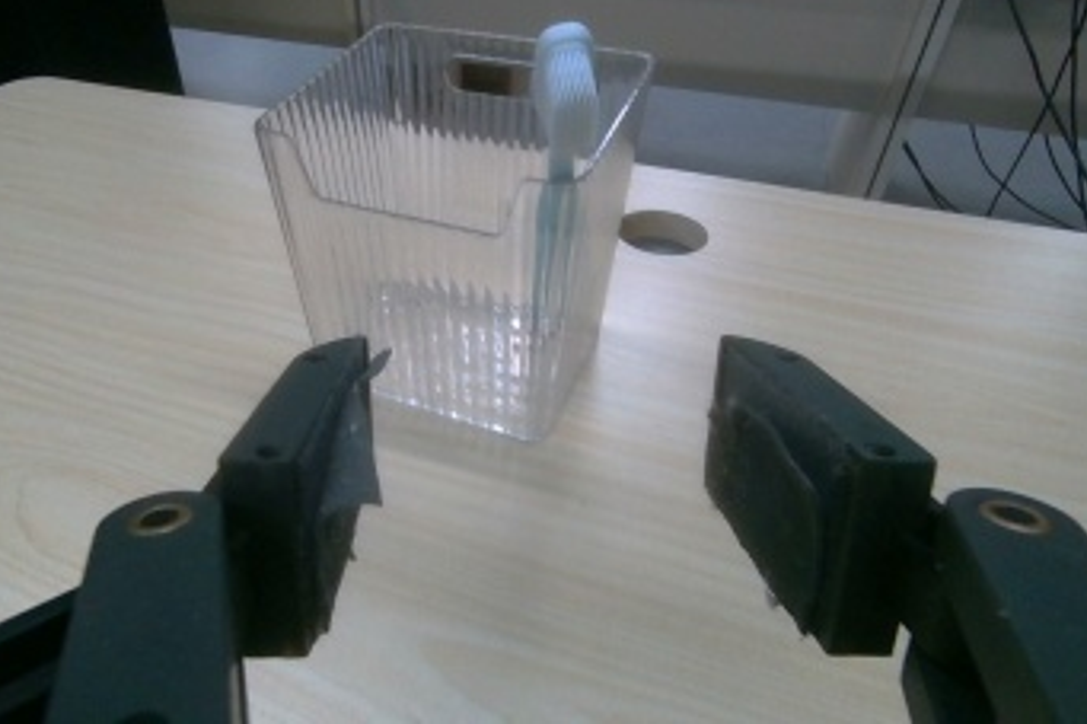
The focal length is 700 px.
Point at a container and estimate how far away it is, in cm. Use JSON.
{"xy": [403, 145], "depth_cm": 29.5}
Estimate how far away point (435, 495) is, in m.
0.237
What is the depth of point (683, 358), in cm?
29.4
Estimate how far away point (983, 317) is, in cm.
31.9
